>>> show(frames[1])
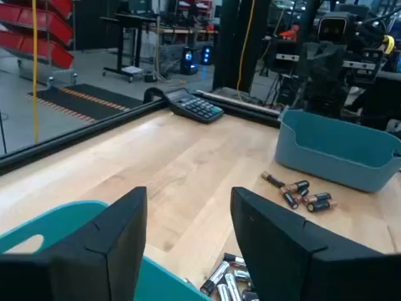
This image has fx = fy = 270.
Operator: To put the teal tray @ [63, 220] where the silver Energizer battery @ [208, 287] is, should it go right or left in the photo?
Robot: Right.
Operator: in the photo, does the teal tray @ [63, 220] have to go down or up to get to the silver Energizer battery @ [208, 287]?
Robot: Down.
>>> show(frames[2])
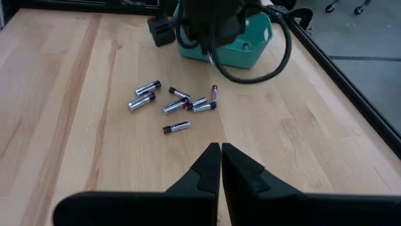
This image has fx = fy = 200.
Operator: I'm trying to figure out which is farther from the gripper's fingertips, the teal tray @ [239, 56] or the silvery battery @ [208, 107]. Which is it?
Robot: The teal tray.
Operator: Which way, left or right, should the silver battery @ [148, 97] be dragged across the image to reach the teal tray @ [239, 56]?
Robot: Right.
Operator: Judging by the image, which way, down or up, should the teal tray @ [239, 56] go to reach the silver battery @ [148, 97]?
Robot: Down.
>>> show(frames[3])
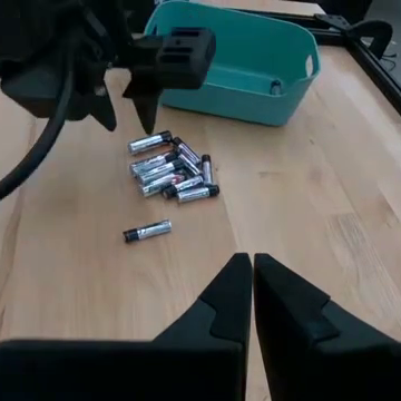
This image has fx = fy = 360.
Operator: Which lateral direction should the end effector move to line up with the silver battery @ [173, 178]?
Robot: Left.
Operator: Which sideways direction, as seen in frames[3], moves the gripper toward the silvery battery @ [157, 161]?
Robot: Left.
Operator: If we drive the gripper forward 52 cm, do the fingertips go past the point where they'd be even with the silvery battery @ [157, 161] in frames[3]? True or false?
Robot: True.
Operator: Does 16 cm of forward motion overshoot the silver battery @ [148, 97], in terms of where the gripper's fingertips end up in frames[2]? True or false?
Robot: False.
